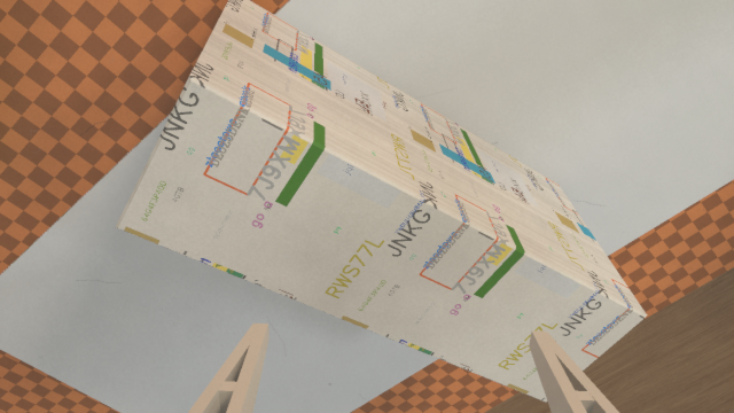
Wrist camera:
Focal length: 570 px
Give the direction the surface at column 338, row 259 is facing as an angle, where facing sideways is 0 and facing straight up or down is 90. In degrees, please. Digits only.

90

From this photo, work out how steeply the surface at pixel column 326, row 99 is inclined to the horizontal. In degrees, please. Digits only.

90

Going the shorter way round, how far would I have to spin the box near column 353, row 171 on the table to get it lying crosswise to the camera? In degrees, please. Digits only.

33

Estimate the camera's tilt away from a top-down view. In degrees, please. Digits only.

34

